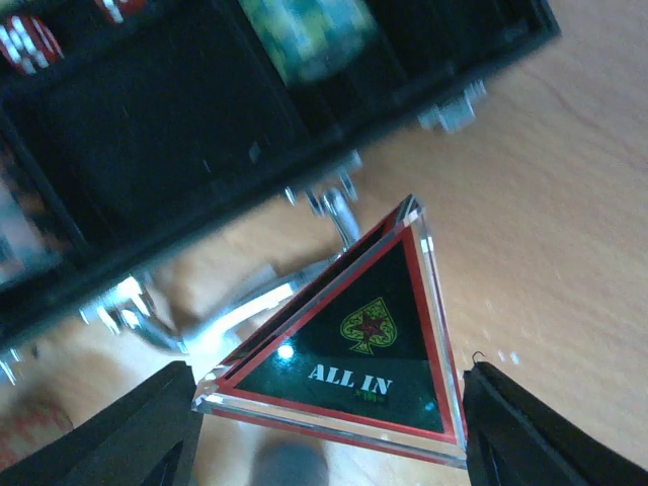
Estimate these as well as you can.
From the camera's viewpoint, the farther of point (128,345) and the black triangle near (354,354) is point (128,345).
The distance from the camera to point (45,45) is 15 centimetres.
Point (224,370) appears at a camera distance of 9 centimetres.
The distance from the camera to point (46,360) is 19 centimetres.
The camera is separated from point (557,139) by 18 centimetres.
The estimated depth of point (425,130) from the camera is 18 centimetres.
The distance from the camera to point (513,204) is 18 centimetres.
